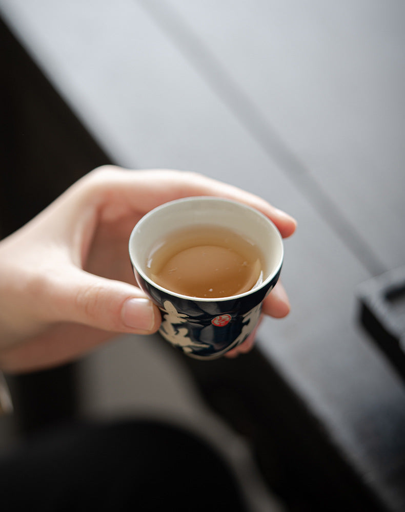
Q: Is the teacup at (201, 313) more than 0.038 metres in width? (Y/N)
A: Y
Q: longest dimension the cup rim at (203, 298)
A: It's about 0.062 metres long.
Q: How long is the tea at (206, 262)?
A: I'd put the tea at (206, 262) at 0.051 metres.
